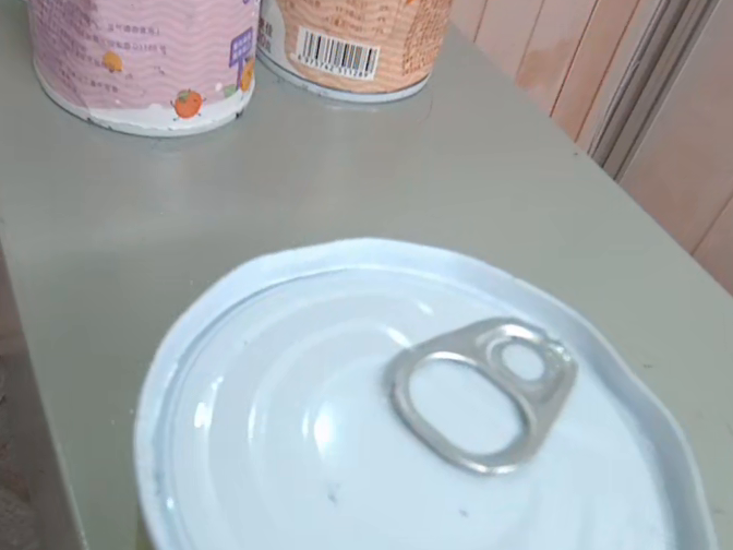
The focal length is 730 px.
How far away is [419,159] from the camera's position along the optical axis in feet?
0.870

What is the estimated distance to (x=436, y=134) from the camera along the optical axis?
280 millimetres

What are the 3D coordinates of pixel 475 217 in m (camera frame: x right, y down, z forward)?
(0.034, -0.016, 0.248)

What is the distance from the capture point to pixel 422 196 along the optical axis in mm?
250

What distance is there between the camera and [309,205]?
0.762 feet

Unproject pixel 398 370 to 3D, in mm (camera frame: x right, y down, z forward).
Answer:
(4, 13, 100)

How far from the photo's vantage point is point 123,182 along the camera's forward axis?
0.718 ft

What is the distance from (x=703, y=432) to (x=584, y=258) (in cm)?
6.5

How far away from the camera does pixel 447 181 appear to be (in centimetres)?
26.0

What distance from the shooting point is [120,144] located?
23.2 cm

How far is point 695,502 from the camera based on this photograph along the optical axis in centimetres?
9.6

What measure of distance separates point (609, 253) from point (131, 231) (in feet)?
0.499

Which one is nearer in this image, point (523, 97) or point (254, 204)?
point (254, 204)

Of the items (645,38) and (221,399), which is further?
(645,38)

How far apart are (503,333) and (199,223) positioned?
0.126 meters

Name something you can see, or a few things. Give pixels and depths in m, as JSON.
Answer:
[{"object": "yellow-green can", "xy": [415, 529], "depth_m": 0.084}]

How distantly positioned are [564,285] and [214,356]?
159mm

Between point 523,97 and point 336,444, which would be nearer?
point 336,444
